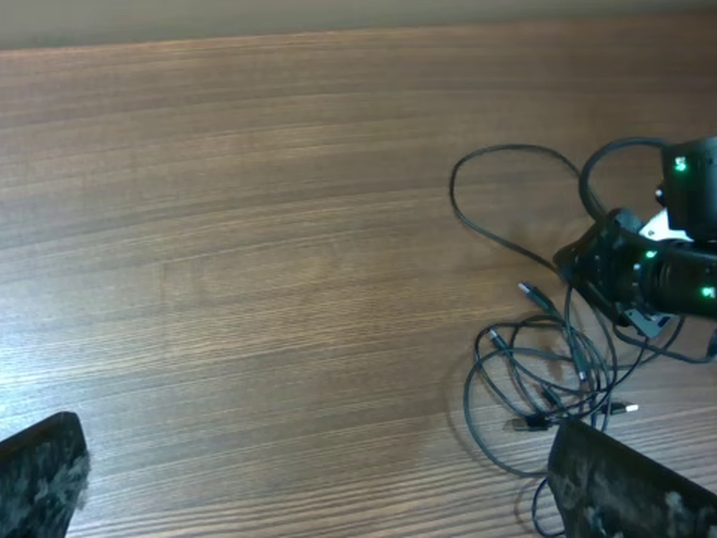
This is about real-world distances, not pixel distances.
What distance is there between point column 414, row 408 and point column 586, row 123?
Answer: The segment joining point column 414, row 408 and point column 586, row 123 has a length of 0.412 meters.
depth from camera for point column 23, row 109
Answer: In this image, the depth of point column 23, row 109 is roughly 0.494 meters.
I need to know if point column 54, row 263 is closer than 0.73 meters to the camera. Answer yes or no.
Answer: Yes.
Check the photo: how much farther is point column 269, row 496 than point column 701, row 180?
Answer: The distance from the camera to point column 269, row 496 minus the distance to point column 701, row 180 comes out to 0.088 meters.
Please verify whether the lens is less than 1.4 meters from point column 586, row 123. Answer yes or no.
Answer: Yes.
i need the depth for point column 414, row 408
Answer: Point column 414, row 408 sits 0.455 meters from the camera.
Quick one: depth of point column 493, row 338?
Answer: The photo places point column 493, row 338 at a depth of 0.492 meters.
